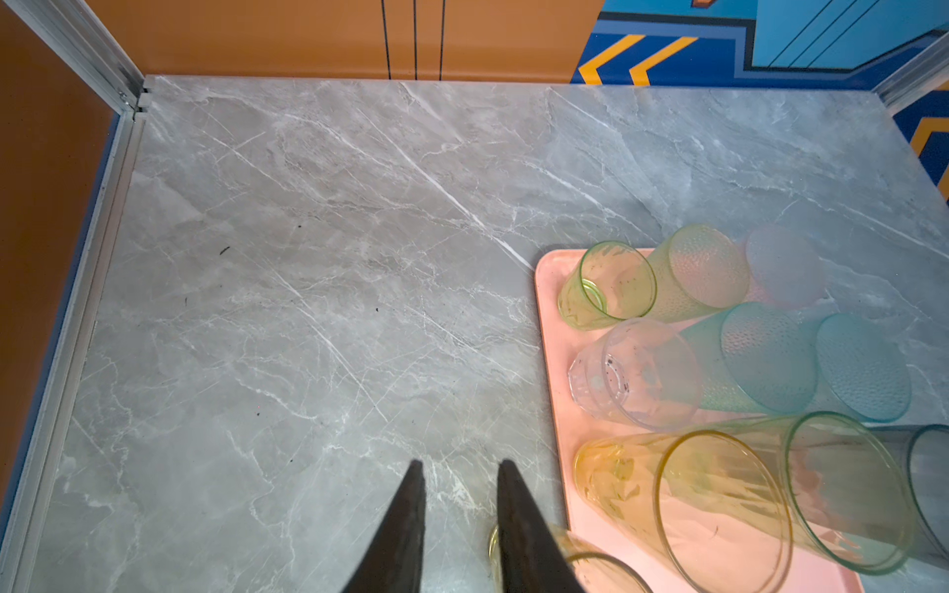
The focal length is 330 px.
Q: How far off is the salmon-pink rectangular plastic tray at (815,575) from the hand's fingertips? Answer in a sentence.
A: The distance from the fingertips to the salmon-pink rectangular plastic tray at (815,575) is 44.6 centimetres.
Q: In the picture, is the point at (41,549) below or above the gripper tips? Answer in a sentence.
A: In the picture, the point at (41,549) is below the gripper tips.
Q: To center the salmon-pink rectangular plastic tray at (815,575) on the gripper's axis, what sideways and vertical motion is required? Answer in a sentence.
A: The in-plane displacement from the gripper axis to the salmon-pink rectangular plastic tray at (815,575) amounts to 33.3 centimetres right and 27.9 centimetres down.
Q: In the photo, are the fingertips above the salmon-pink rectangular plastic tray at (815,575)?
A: Yes.
